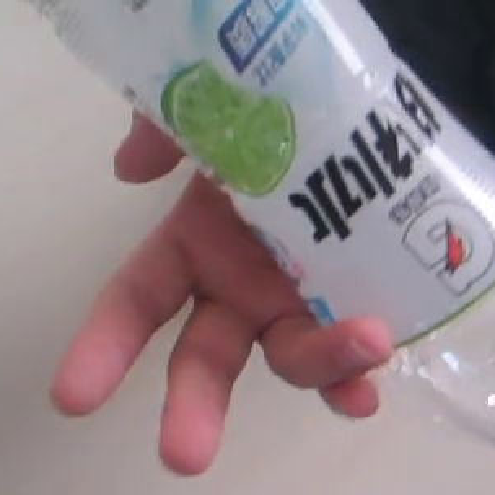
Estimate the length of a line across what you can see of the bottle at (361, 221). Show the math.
True size ≈ 4.9 cm
Edge pixels: (296, 282), (463, 128)
Size in the image = √((463 - 296)² + (282 - 128)²) = 227 px
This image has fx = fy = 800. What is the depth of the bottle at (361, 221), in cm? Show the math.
Depth = focal length × true size / size in the image = 800 × 4.9 / 227 = 17.3 cm
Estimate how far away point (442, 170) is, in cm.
16.8
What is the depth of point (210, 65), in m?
0.159
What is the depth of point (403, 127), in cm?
16.4
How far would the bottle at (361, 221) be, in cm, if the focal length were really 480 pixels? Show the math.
Depth = focal length × true size / size in the image = 480 × 4.9 / 227 = 10.4 cm
